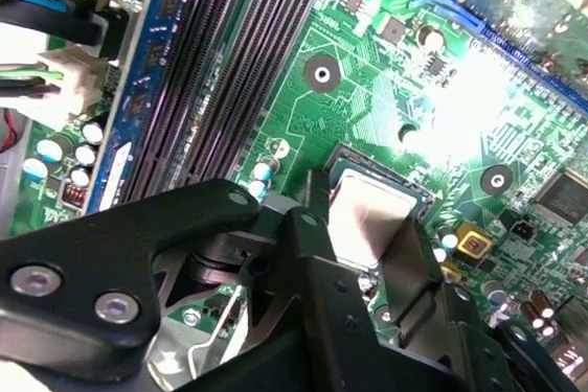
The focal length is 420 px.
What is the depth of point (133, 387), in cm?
6.5
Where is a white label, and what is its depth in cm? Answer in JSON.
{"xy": [121, 155], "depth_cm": 12.7}
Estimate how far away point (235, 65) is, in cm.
13.2
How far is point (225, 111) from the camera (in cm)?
13.8
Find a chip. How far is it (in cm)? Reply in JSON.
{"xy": [568, 197], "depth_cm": 15.9}
